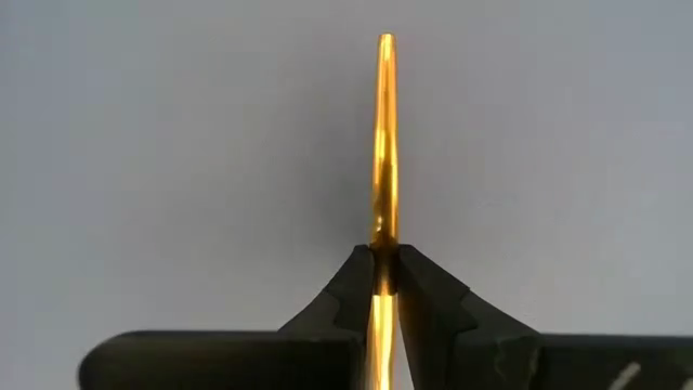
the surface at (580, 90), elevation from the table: 0.0 cm
